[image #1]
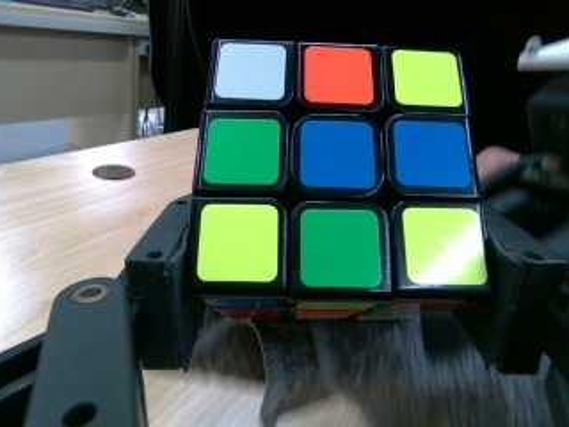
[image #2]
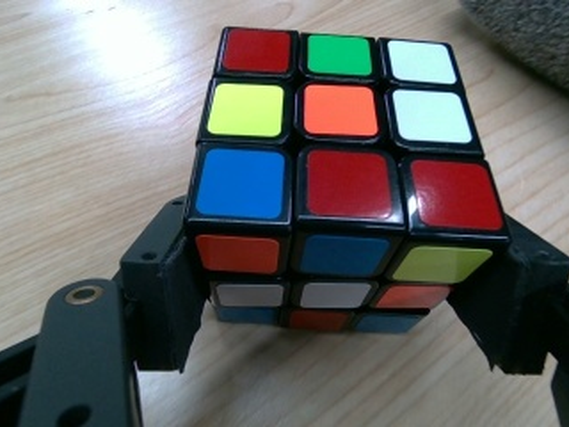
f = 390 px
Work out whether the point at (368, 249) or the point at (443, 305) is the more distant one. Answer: point at (443, 305)
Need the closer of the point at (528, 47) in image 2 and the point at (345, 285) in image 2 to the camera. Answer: point at (345, 285) in image 2
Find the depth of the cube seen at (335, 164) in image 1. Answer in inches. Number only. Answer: 3.2
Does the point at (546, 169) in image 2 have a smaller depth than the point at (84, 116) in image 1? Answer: yep
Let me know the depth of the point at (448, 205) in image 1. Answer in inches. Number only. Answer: 3.1
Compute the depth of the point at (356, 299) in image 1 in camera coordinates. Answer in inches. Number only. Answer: 2.9
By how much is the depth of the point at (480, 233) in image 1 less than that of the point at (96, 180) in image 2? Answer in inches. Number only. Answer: 2.3
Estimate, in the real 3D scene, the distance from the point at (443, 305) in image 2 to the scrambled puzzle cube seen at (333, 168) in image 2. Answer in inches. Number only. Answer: 2.8
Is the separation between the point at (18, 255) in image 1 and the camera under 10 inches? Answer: nope
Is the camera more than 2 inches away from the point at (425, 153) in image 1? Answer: yep
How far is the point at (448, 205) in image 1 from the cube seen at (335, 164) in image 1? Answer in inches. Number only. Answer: 1.0
